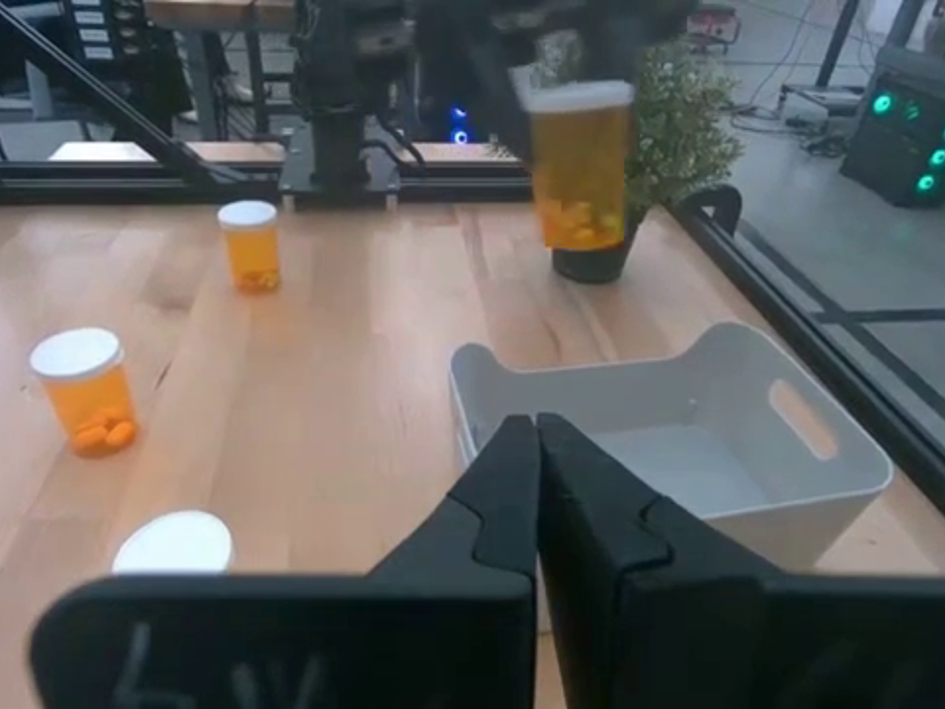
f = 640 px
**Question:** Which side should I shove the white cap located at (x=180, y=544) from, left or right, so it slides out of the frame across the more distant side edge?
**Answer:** left

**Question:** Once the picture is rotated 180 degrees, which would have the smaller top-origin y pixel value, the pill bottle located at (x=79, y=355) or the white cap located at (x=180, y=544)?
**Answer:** the white cap

